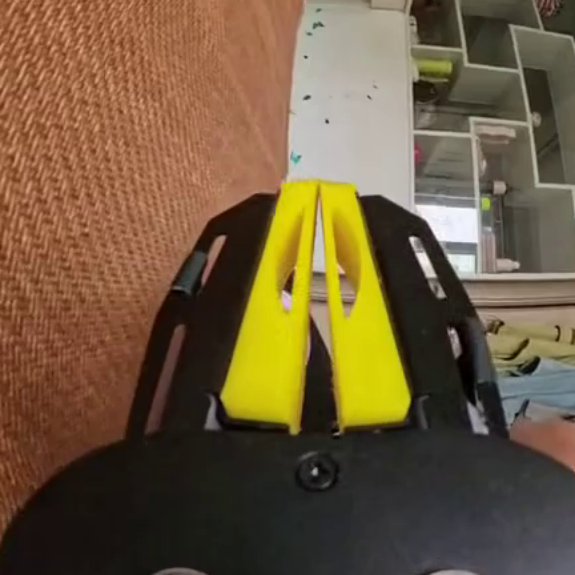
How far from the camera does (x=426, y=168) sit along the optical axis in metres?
2.350

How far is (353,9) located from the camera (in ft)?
6.948

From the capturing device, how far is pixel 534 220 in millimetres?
2316

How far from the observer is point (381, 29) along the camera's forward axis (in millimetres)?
2097

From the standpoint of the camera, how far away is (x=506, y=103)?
226.5cm

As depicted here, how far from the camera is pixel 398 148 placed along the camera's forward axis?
2057 millimetres

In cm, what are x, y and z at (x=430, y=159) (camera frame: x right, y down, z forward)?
(98.1, -84.6, 232.1)

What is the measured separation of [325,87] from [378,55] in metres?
0.452

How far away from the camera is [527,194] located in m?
2.173

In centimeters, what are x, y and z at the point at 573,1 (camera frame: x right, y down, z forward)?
(254.6, -234.7, 199.2)

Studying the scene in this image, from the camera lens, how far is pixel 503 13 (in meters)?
2.409

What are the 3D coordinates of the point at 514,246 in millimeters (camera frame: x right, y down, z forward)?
(1558, -210, 2290)

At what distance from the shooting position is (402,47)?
208.0cm

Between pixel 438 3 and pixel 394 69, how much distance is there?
117.0cm
